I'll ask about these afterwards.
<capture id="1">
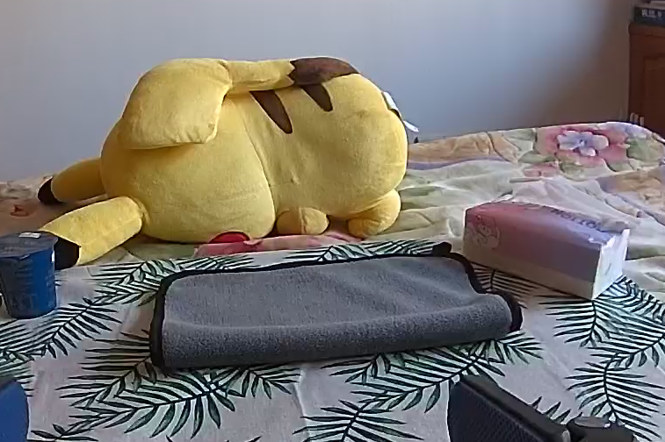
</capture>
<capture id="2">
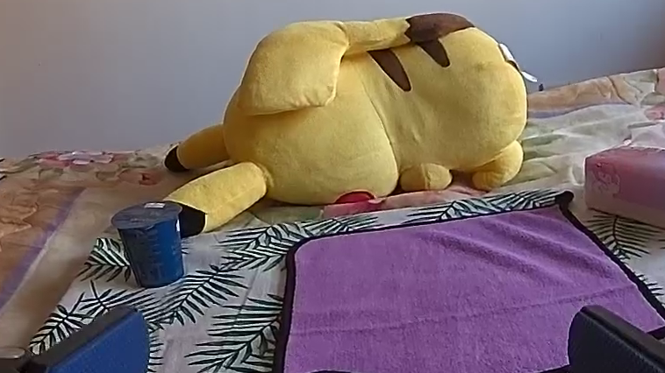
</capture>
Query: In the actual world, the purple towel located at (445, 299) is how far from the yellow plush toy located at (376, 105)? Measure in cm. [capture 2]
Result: 34.4 cm
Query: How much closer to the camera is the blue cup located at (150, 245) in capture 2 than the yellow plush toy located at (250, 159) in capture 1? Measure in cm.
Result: 20.9 cm
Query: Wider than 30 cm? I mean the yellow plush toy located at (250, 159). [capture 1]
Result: nope
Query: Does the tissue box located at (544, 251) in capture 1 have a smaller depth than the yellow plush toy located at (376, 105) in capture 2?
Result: yep
